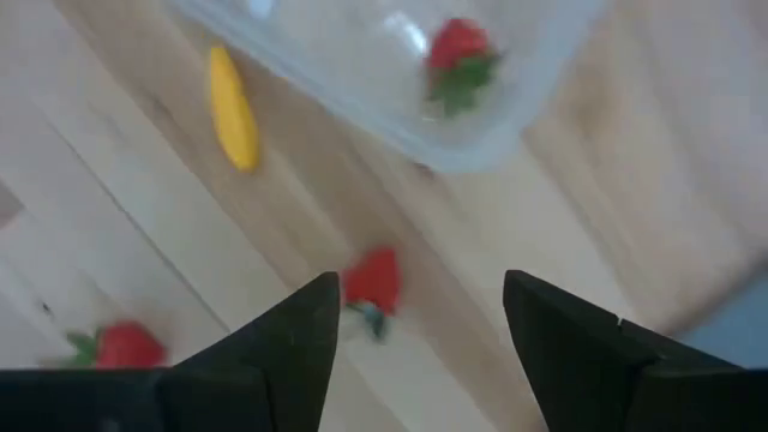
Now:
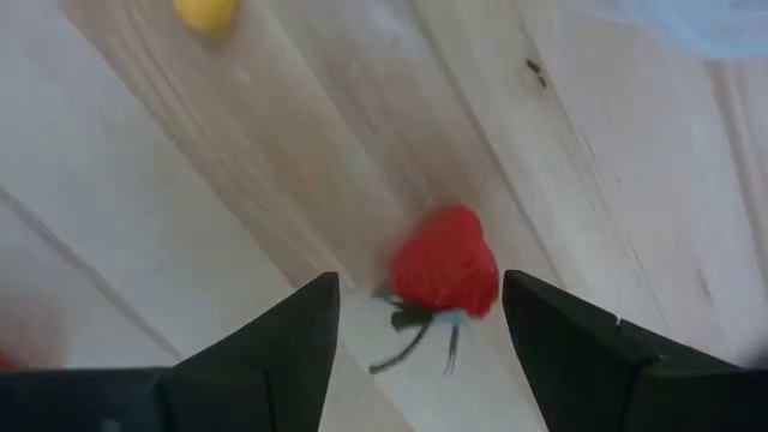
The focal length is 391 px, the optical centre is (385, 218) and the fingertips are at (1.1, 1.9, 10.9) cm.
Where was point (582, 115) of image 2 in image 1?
[460, 190]
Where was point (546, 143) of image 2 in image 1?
[439, 208]
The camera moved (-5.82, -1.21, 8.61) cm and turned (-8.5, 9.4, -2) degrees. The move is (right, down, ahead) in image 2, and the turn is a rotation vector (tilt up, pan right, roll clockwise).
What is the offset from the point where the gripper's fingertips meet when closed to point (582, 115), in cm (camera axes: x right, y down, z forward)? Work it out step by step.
Match in image 1: (460, 190)
Lens distortion: small
With the camera's turn undone = (460, 190) rotated by (8.5, -9.4, 2) degrees = (398, 133)
Disparity in x = 398 - 582 = -184 px
Pixels from centre = 398 - 385 = 13 px
Depth = (focal length * move right - pixels from centre * move ahead) / disparity = (391 * (-5.82) - 13 * 8.61) / (-184) = (-2275.62 - 111.93) / (-184) = -2387.55 / (-184) = 13.0 cm
Right of the camera = (x - centre x) * depth / focal length = (582 - 385) * 13.0 / 391 = 6.5 cm
Down from the camera = (y - centre y) * depth / focal length = (115 - 218) * 13.0 / 391 = -3.4 cm
From the fingertips = (right, down, depth) - fingertips = (6.5, -3.4, 13.0) - (1.1, 1.9, 10.9) = (5.4, -5.3, 2.1) cm
Is that point where the fingertips would close? no
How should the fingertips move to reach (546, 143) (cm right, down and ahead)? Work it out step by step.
Match in image 1: (439, 208)
Lens distortion: small
With the camera's turn undone = (439, 208) rotated by (8.5, -9.4, 2) degrees = (376, 150)
Disparity in x = 376 - 546 = -170 px
Pixels from centre = 376 - 385 = -9 px
Depth = (focal length * move right - pixels from centre * move ahead) / disparity = (391 * (-5.82) - (-9) * 8.61) / (-170) = (-2275.62 - (-77.49)) / (-170) = -2198.13 / (-170) = 12.9 cm
Right of the camera = (x - centre x) * depth / focal length = (546 - 385) * 12.9 / 391 = 5.3 cm
Down from the camera = (y - centre y) * depth / focal length = (143 - 218) * 12.9 / 391 = -2.5 cm
From the fingertips = (right, down, depth) - fingertips = (5.3, -2.5, 12.9) - (1.1, 1.9, 10.9) = (4.2, -4.4, 2.0) cm
Is that point where the fingertips would close? no
